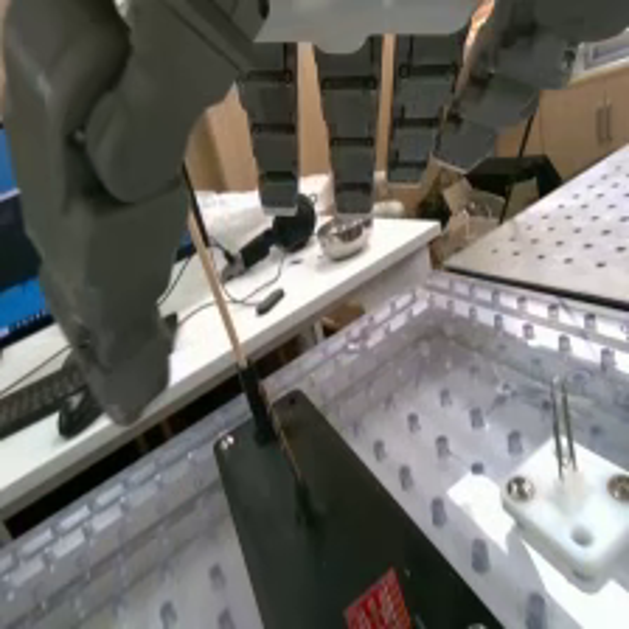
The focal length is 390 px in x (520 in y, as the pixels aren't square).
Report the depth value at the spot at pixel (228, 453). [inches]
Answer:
9.7 inches.
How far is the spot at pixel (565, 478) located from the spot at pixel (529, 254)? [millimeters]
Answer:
233 millimeters.
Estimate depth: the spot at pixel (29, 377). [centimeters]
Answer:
88.0 centimeters.
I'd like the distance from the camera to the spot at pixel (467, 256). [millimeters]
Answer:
384 millimeters.
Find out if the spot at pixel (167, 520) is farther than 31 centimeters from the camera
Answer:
No.
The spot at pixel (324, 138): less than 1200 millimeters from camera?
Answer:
No.
